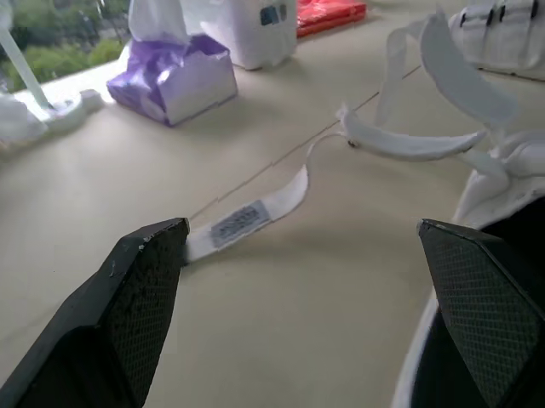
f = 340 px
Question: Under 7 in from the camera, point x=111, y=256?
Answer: yes

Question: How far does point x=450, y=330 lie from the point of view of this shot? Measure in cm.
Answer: Its depth is about 8.3 cm.

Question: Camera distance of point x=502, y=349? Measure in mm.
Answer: Somewhere near 63 mm.

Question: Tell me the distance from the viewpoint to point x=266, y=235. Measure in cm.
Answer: That's 21.0 cm.

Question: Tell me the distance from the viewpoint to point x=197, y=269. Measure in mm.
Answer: Roughly 193 mm from the viewpoint.

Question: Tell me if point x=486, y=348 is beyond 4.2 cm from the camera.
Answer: yes

